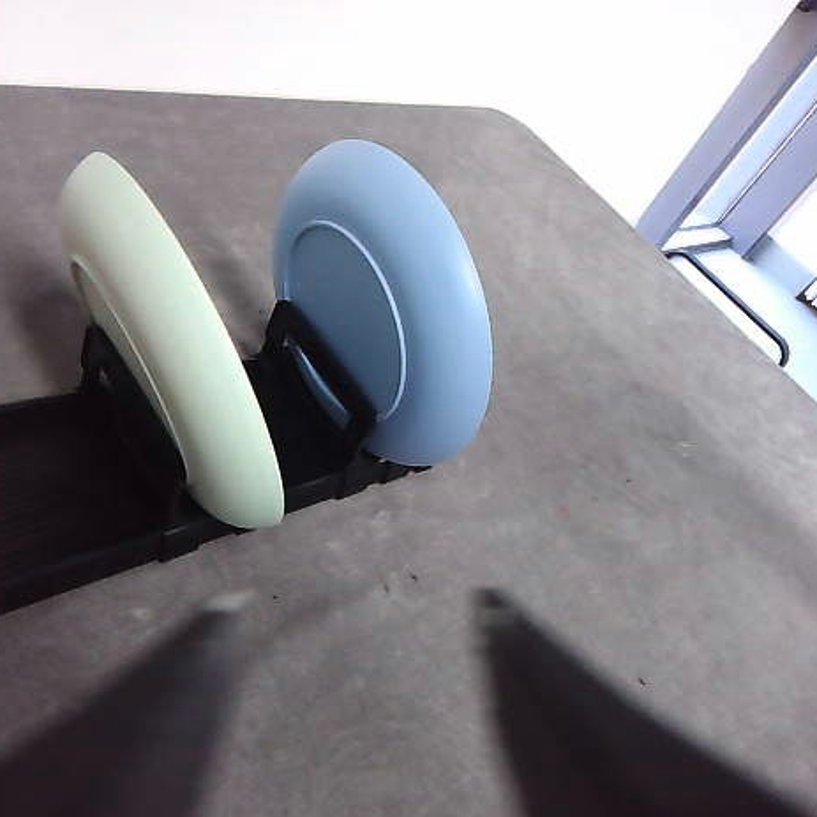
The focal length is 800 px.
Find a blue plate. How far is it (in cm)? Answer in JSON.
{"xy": [373, 260], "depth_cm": 41.6}
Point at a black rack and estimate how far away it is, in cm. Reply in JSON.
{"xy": [23, 502], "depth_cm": 42.7}
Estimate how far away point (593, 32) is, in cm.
110.4
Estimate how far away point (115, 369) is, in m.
0.421
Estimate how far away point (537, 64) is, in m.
1.085
